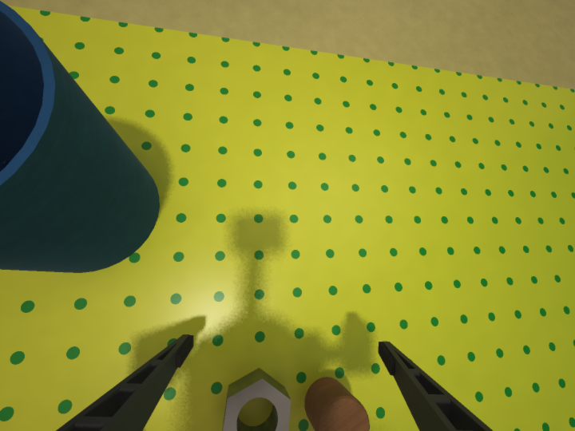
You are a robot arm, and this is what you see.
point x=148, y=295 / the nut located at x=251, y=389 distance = 0.091 m
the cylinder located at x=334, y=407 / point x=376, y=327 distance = 0.070 m
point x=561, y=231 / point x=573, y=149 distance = 0.113 m
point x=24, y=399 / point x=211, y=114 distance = 0.222 m
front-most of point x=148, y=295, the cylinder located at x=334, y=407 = the cylinder located at x=334, y=407
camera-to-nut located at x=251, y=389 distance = 0.151 m
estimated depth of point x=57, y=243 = 0.106 m
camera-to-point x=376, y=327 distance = 0.196 m
